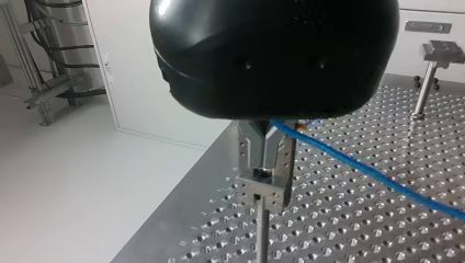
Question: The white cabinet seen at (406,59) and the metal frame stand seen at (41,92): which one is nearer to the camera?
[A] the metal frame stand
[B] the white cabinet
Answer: [B]

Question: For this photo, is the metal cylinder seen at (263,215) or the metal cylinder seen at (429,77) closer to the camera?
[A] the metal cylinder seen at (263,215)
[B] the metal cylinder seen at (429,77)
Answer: [A]

